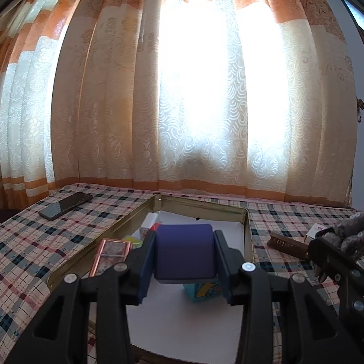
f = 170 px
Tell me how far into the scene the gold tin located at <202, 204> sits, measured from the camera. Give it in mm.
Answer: 346 mm
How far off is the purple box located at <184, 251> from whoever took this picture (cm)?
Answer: 10.0 cm
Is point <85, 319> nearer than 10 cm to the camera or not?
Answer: yep
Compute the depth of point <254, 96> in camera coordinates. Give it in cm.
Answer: 41.6 cm
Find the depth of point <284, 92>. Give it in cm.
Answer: 39.4 cm
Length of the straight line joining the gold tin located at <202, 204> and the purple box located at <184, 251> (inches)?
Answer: 9.8 in
